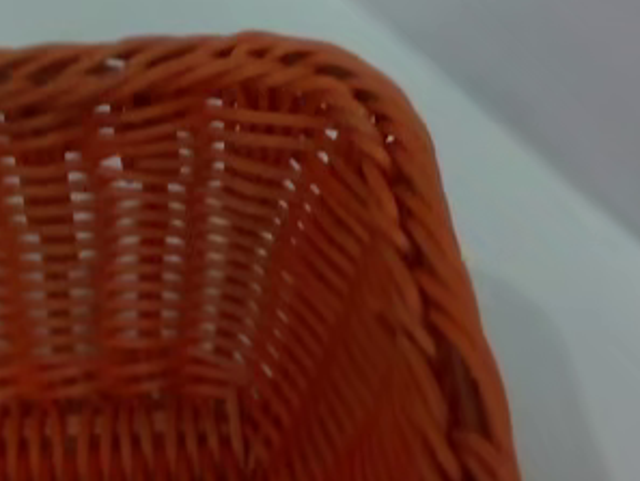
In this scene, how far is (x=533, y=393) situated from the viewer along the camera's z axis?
1.135 feet

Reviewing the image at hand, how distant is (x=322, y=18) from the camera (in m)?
0.434

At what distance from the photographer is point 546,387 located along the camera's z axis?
1.138ft

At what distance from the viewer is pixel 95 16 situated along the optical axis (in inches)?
17.41

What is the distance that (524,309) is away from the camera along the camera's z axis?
363mm

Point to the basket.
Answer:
(37, 359)

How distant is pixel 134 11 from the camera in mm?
443

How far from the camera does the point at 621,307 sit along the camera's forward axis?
0.363 metres
